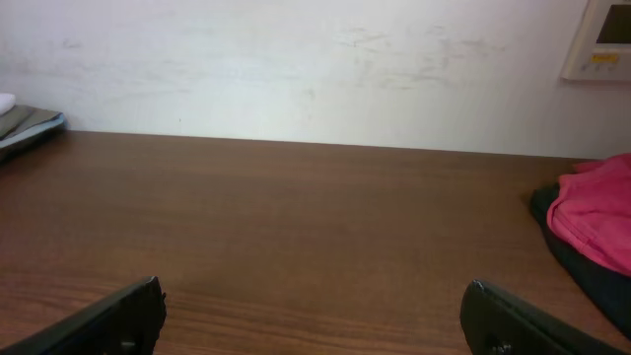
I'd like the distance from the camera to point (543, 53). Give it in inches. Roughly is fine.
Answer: Its depth is about 20 in.
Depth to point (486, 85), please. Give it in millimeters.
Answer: I'd say 547 mm.
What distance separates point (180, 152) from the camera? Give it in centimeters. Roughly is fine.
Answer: It's 59 cm away.
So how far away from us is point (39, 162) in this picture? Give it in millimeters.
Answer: 555 mm or so.
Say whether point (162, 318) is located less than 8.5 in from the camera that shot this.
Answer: yes
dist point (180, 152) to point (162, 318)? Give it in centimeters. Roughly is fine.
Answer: Somewhere around 54 cm.
